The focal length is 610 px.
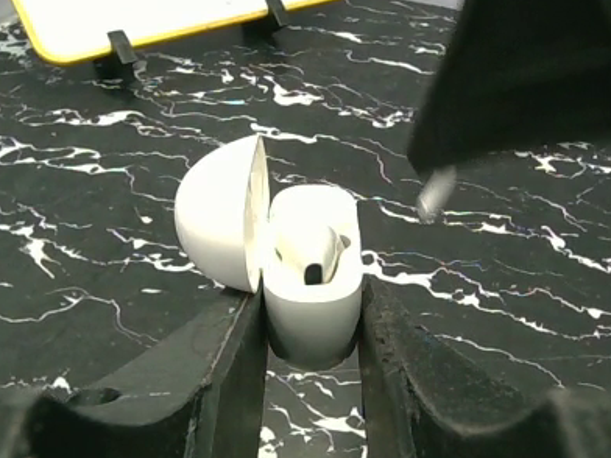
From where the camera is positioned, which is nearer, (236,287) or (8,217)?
(236,287)

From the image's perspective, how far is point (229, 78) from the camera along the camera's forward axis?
511 mm

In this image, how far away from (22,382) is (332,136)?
26.5cm

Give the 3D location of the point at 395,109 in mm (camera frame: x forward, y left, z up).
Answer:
(484, -72, 95)

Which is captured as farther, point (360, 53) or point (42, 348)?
point (360, 53)

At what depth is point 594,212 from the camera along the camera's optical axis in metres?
0.401

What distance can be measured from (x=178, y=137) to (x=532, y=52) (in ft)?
1.081

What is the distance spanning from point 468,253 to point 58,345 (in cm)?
23.5

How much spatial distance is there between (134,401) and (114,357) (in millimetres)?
247

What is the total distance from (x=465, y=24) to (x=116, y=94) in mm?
384

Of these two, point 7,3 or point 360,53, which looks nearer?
point 360,53

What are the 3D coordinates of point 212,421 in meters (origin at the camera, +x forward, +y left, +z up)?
(0.076, 0.011, -0.024)

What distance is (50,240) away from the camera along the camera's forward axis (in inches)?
14.36

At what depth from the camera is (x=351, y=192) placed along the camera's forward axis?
40.8 cm

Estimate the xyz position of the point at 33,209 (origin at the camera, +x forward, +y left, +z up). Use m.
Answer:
(0.385, 0.170, 0.012)

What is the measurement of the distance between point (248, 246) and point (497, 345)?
0.236 m

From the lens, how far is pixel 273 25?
1.803 ft

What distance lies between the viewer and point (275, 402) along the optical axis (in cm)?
29.0

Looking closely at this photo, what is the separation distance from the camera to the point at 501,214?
39.6 cm

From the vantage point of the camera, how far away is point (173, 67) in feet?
1.711

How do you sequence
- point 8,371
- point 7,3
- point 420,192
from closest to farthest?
1. point 8,371
2. point 420,192
3. point 7,3

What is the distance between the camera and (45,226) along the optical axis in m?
0.374

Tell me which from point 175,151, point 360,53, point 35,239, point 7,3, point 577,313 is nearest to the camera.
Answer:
point 577,313
